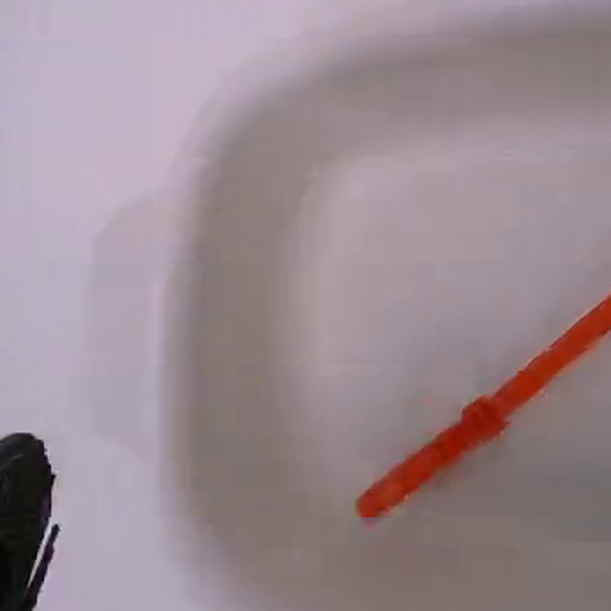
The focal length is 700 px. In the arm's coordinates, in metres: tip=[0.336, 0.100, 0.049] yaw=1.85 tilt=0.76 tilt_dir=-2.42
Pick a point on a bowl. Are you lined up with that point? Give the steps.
Bowl: at (219, 315)
Spot straight below the gripper: (512, 424)
Gap right in the image ≈ -0.088 m
Gap up in the image ≈ 0.030 m
Image right, in the arm's axes = (cos(yaw), sin(yaw)) = (cos(1.85), sin(1.85)) = (-0.276, 0.961)
Image up, in the arm's axes = (-sin(yaw), cos(yaw)) = (-0.961, -0.276)
Move = gap right × image right + gap up × image up = -0.088 × (-0.276, 0.961) + 0.030 × (-0.961, -0.276) = (-0.005, -0.093) m
New position = tip + move = (0.336, 0.100) + (-0.005, -0.093) = (0.331, 0.007) m
Length of the move = √((-0.005)² + (-0.093)²) = 0.093 m
Lined up (within 0.02 m)? 0.093 ≥ 0.02, so no
